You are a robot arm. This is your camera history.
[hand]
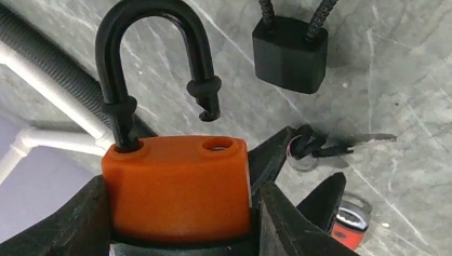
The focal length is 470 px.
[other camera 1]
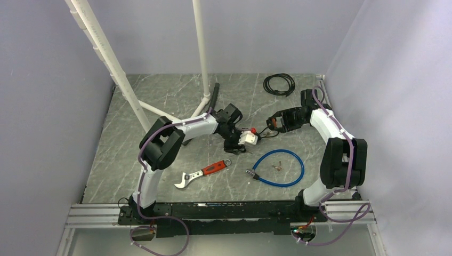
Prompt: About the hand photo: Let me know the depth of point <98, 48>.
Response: about 12.4 cm

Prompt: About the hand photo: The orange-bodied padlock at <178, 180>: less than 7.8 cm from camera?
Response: no

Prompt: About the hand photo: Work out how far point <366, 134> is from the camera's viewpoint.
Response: about 27.8 cm

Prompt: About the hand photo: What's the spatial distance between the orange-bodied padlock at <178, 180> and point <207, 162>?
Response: about 0.9 cm

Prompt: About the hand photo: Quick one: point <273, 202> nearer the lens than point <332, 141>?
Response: yes

